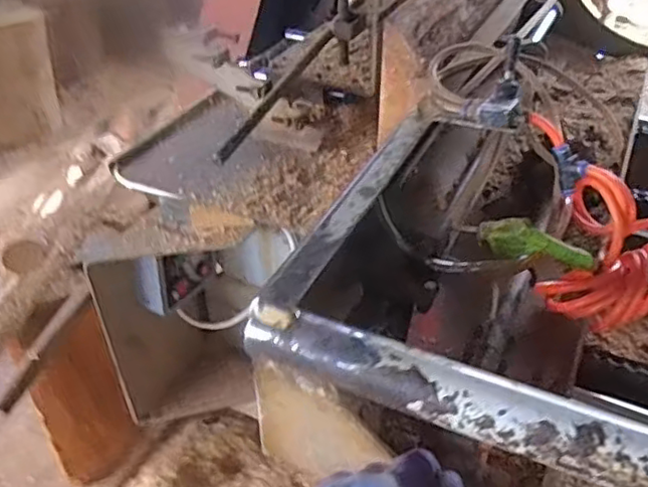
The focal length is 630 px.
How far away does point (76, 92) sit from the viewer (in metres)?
2.586

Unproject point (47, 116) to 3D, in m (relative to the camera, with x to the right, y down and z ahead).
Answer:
(-1.025, -0.473, 2.399)

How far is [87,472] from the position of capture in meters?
1.397

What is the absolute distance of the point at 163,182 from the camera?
102.9 centimetres

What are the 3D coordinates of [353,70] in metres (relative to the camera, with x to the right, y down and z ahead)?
(0.055, -0.321, 1.167)

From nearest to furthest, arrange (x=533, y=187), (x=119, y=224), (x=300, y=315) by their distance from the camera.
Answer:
(x=300, y=315) < (x=533, y=187) < (x=119, y=224)

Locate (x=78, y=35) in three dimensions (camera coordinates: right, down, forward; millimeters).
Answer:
(-985, -836, 2590)

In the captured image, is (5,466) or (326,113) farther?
(5,466)

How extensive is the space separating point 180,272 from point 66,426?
502 millimetres

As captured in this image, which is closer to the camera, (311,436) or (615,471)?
(615,471)

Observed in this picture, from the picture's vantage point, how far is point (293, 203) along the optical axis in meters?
0.983

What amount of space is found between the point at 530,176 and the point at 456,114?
13.90 inches

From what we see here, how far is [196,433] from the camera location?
4.915ft

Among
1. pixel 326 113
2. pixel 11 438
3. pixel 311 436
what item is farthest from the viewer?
pixel 11 438

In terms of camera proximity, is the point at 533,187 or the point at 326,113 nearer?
the point at 533,187

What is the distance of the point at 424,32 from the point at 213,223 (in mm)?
424

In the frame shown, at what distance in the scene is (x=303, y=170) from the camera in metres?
1.052

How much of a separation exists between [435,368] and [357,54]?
0.890 metres

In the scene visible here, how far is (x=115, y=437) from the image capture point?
140.9 cm

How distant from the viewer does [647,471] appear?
39.8cm

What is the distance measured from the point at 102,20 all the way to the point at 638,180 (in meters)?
2.308

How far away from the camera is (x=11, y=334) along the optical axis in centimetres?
106.3

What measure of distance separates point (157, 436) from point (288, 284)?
1124mm
